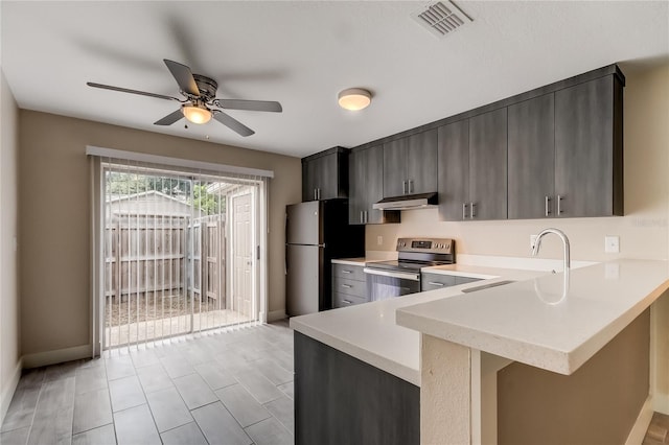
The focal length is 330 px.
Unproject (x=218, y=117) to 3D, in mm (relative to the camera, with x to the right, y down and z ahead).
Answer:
(-926, -842, 2645)

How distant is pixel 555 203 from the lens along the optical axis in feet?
8.36

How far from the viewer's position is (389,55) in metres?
2.13

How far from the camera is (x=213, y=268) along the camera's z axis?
13.7 feet

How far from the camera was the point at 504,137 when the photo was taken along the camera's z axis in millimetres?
2859

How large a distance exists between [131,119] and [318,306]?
2.96m

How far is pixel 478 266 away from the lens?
3289 mm

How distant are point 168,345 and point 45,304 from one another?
1192 millimetres

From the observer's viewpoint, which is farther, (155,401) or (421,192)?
(421,192)

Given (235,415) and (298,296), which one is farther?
(298,296)

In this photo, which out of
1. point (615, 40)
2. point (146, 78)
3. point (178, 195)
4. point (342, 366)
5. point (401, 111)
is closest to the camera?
point (342, 366)

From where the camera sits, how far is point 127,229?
3494 mm

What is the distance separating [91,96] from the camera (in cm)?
278

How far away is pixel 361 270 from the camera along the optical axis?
3.90m

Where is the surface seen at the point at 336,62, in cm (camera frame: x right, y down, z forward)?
(1, -107, 221)

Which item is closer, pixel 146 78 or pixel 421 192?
pixel 146 78

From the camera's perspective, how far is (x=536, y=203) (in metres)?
2.66

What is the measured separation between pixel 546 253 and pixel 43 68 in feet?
13.6

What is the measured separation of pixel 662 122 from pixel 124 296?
4896 mm

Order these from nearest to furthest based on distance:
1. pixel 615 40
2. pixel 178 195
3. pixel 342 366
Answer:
pixel 342 366, pixel 615 40, pixel 178 195

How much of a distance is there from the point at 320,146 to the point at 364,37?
2473mm

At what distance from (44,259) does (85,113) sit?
4.77ft

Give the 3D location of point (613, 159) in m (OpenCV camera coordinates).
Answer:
(1.92, -0.44, 2.27)
